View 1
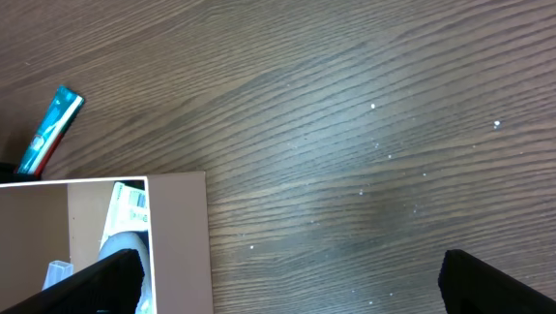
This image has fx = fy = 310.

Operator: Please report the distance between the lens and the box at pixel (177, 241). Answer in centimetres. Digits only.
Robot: 28.8
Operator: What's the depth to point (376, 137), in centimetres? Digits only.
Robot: 30.9
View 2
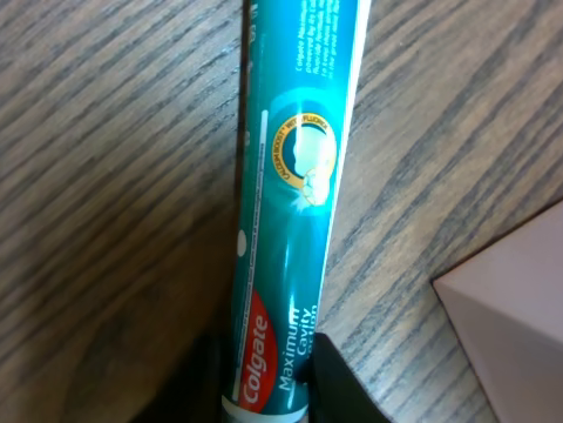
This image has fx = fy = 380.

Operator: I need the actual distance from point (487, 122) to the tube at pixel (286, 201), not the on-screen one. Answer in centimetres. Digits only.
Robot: 6.7
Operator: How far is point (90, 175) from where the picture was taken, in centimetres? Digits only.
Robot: 8.8
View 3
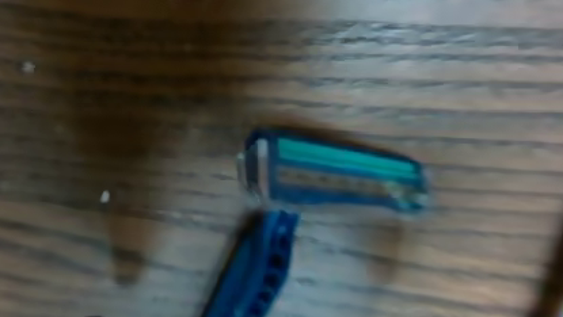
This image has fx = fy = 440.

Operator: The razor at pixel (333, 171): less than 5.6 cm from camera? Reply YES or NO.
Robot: NO.
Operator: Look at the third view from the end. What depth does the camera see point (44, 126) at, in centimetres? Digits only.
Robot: 38.3
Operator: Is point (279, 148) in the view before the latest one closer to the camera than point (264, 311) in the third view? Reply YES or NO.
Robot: YES.
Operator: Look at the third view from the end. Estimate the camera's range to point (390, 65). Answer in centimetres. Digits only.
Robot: 30.6
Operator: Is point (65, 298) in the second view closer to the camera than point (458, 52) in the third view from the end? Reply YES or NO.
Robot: YES.
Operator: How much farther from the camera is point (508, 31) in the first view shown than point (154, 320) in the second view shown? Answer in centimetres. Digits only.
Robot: 18.7
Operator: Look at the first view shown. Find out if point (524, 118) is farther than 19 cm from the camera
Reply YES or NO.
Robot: YES.
